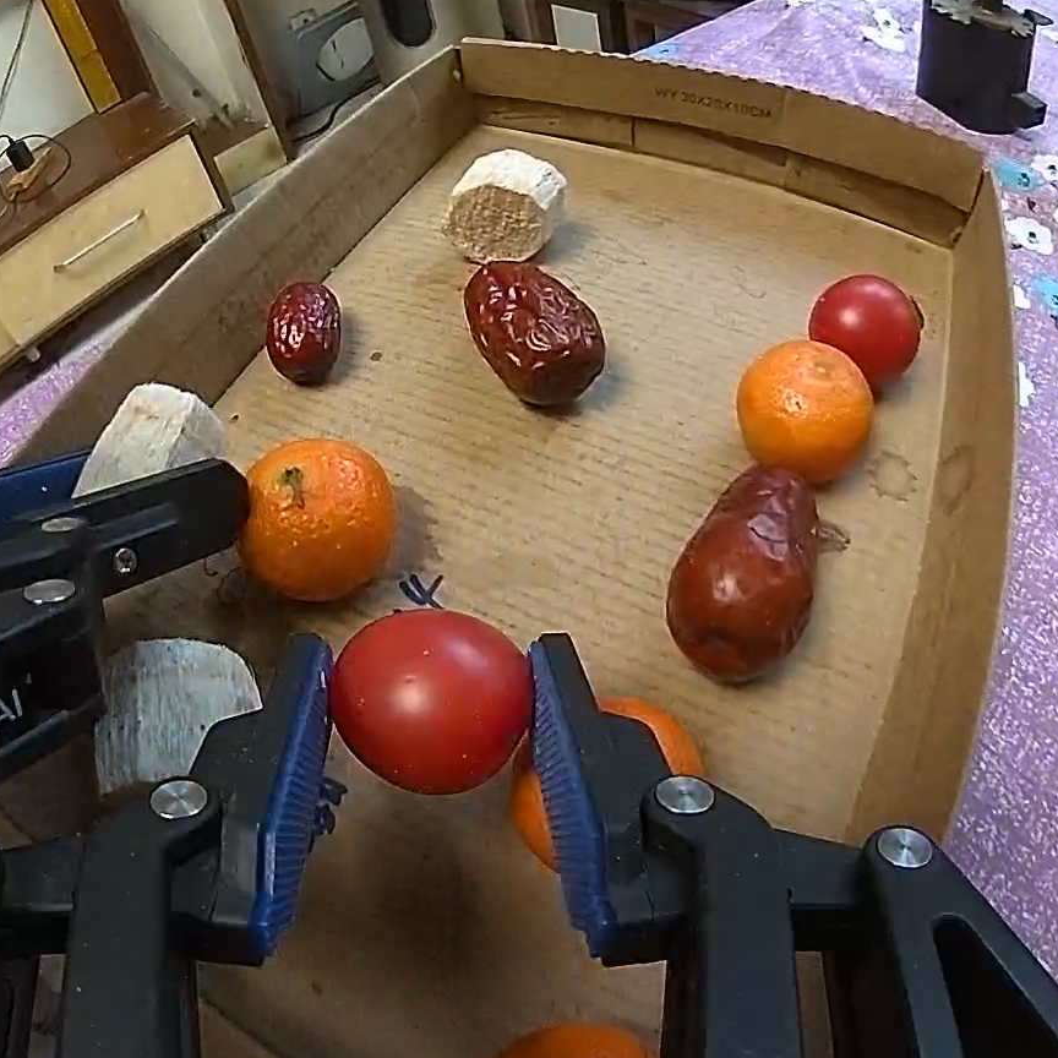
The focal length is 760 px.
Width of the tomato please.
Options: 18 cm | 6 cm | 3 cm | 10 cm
3 cm
